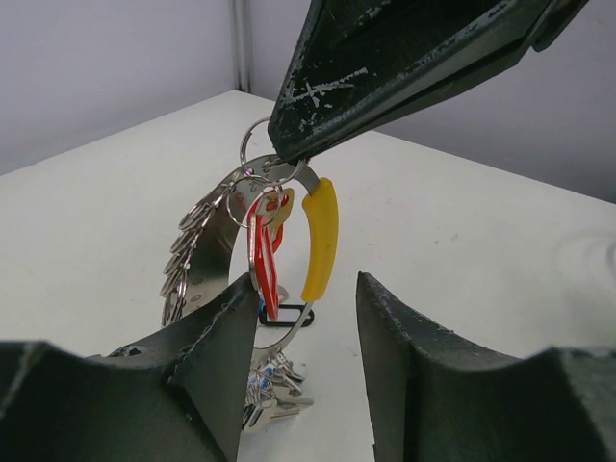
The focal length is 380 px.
[request] Please determine whether the point at (376, 260) is closer to the camera than the point at (294, 386). True or false?
[reply] false
[request] Please determine whether the point at (303, 397) is closer to the camera than the point at (340, 189). True or false?
[reply] true
[request] Please determine whether the point at (272, 84) is closer to the camera than the point at (239, 128). True or false?
[reply] false
[request] Estimate the distance that separates the point at (303, 397) and the point at (335, 277).
[reply] ~13.2 cm
[request] The point at (335, 277) is how far from the camera?
[reply] ~37.3 cm
[request] I need the actual distance from the point at (272, 84) to the point at (340, 189), not the on-screen one.
[reply] ~40.9 cm
